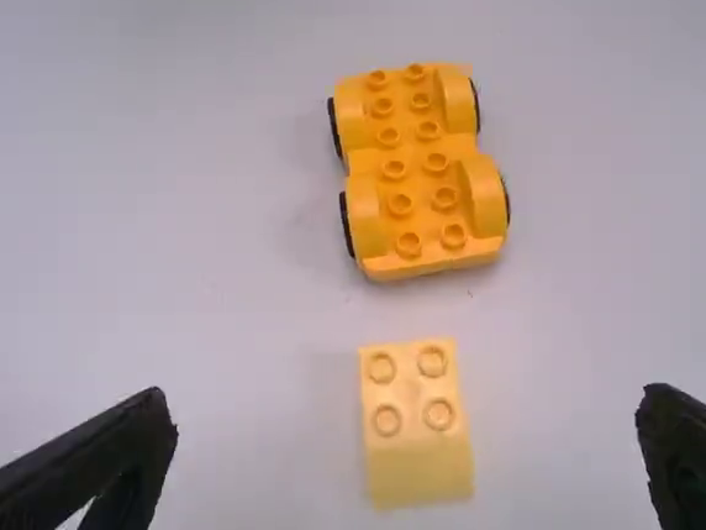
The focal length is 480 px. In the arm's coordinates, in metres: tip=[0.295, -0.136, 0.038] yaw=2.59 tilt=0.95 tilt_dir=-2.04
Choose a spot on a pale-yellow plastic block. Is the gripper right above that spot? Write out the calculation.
Pale-yellow plastic block: pixel (417, 433)
Spot straight below the gripper: (428, 441)
Error right in the picture ≈ -0.004 m
Error up in the picture ≈ 0.002 m
Picture right, in the arm's axes = (cos(yaw), sin(yaw)) = (cos(2.59), sin(2.59)) = (-0.852, 0.524)
Picture up, in the arm's axes = (-sin(yaw), cos(yaw)) = (-0.524, -0.852)
Move = error right · picture right + error up · picture up = -0.004 · (-0.852, 0.524) + 0.002 · (-0.524, -0.852) = (0.002, -0.004) m
Goal = tip + move = (0.295, -0.136) + (0.002, -0.004) = (0.297, -0.140) m
Length of the move = √(0.002² + (-0.004)²) = 0.004 m
Lined up (within 0.02 m)? 0.004 < 0.02, so yes
